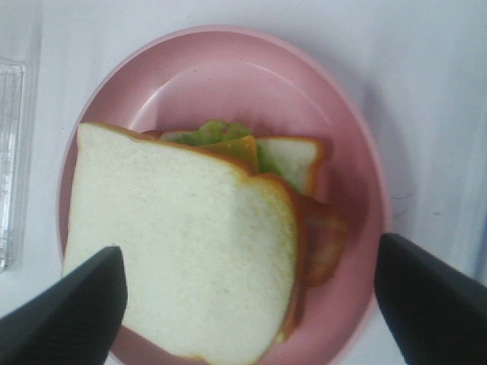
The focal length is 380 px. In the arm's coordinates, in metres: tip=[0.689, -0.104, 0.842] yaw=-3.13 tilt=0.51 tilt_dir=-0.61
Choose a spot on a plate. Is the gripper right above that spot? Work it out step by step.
Plate: at (233, 74)
Going straight down, the gripper lands at: (288, 232)
Gap right in the picture ≈ -0.049 m
Gap up in the picture ≈ 0.079 m
Picture right, in the arm's axes = (cos(yaw), sin(yaw)) = (cos(-3.13), sin(-3.13)) = (-1.000, -0.012)
Picture up, in the arm's axes = (-sin(yaw), cos(yaw)) = (0.012, -1.000)
Move = gap right × picture right + gap up × picture up = -0.049 × (-1.000, -0.012) + 0.079 × (0.012, -1.000) = (0.050, -0.078) m
Target = tip + move = (0.689, -0.104) + (0.050, -0.078) = (0.739, -0.182) m
Distance to move = √(0.050² + (-0.078)²) = 0.093 m
Lined up (within 0.02 m)? 0.093 ≥ 0.02, so no
